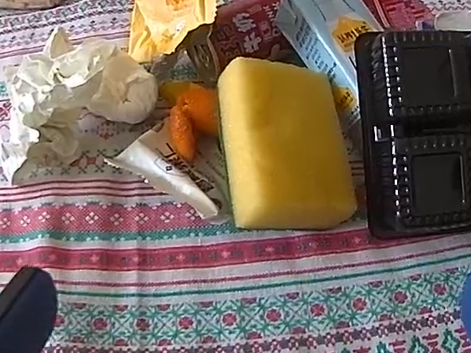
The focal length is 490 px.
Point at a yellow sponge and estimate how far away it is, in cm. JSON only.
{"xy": [285, 149], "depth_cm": 24.0}
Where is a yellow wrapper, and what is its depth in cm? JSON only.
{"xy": [175, 1], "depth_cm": 29.6}
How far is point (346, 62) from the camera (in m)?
0.27
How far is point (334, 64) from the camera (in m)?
0.27
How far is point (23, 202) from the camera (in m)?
0.27
